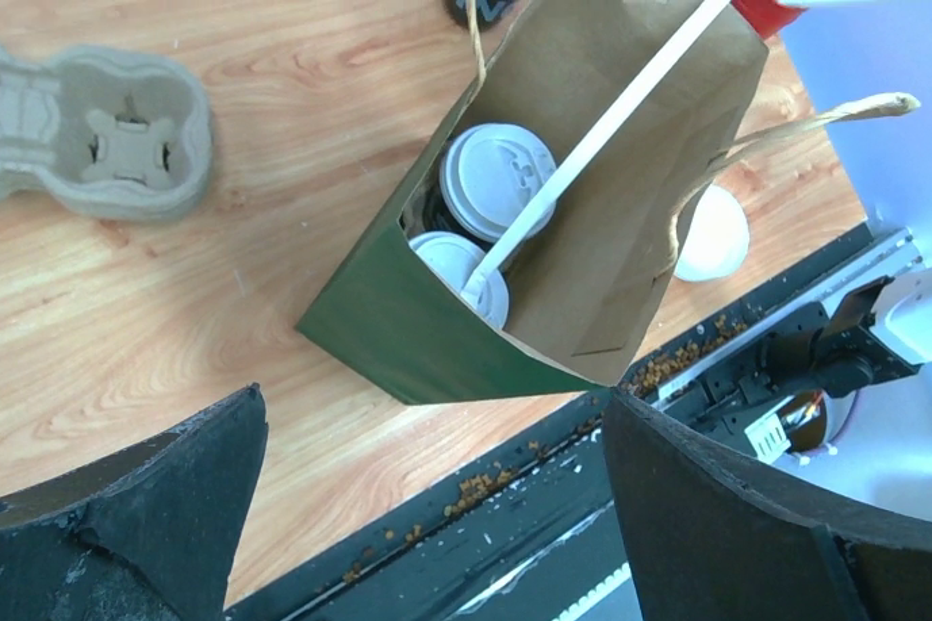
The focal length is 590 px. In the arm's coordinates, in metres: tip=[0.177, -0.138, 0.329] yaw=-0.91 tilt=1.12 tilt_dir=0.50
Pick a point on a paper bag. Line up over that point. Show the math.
Paper bag: at (387, 318)
Going straight down, the gripper lands at: (300, 431)
Error right in the picture: about 0.025 m
Error up in the picture: about 0.054 m
Picture right, in the arm's axes = (cos(yaw), sin(yaw)) = (cos(-0.91), sin(-0.91)) = (0.614, -0.790)
Picture up, in the arm's axes = (-sin(yaw), cos(yaw)) = (0.790, 0.614)
Move = error right * picture right + error up * picture up = 0.025 * (0.614, -0.790) + 0.054 * (0.790, 0.614) = (0.058, 0.013) m
New position = tip + move = (0.177, -0.138) + (0.058, 0.013) = (0.235, -0.125) m
Length of the move = sqrt(0.058^2 + 0.013^2) = 0.059 m
Already lined up (within 0.02 m)? 0.059 >= 0.02, so no
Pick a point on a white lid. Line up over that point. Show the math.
White lid: at (498, 165)
Going straight down, the gripper lands at: (300, 431)
Error right in the picture: about 0.118 m
Error up in the picture: about 0.187 m
Picture right, in the arm's axes = (cos(yaw), sin(yaw)) = (cos(-0.91), sin(-0.91)) = (0.614, -0.790)
Picture up, in the arm's axes = (-sin(yaw), cos(yaw)) = (0.790, 0.614)
Move = error right * picture right + error up * picture up = 0.118 * (0.614, -0.790) + 0.187 * (0.790, 0.614) = (0.220, 0.022) m
New position = tip + move = (0.177, -0.138) + (0.220, 0.022) = (0.397, -0.116) m
Length of the move = sqrt(0.220^2 + 0.022^2) = 0.221 m
Already lined up (within 0.02 m)? 0.221 >= 0.02, so no
